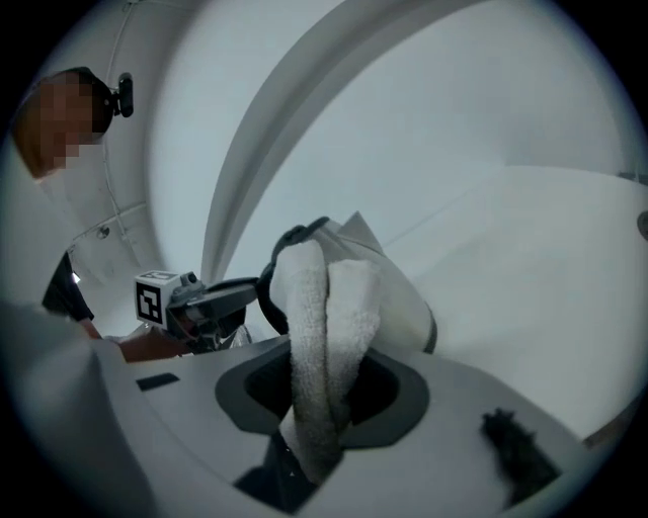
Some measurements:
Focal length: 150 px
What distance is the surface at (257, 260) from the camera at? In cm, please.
about 94.8 cm
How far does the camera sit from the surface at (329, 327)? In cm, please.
about 7.3 cm
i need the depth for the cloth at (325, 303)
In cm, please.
about 7.9 cm
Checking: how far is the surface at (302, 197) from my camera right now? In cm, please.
about 62.0 cm
